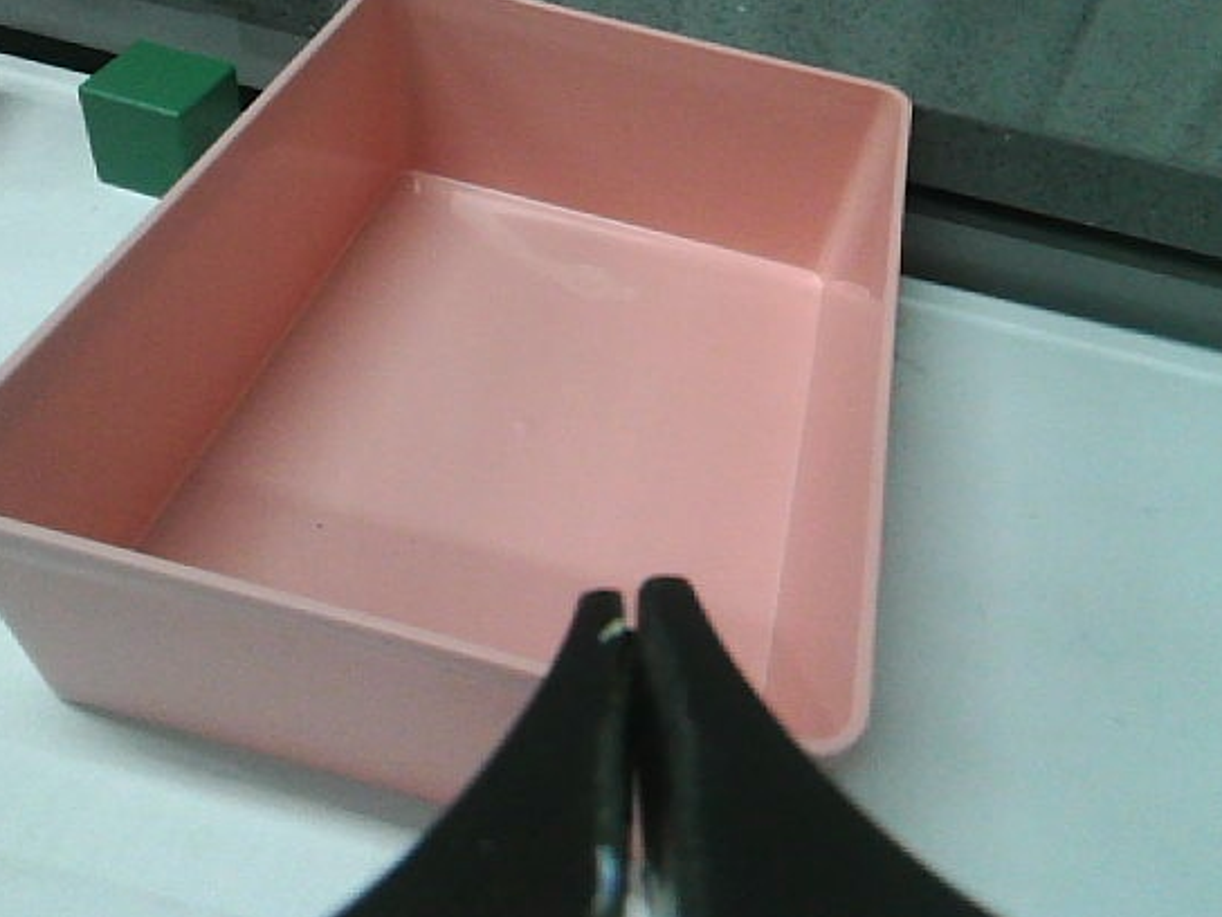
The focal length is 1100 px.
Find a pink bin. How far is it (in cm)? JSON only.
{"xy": [506, 324], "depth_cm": 48.3}
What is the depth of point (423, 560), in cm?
38.8
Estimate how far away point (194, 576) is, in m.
0.26
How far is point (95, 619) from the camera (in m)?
0.29
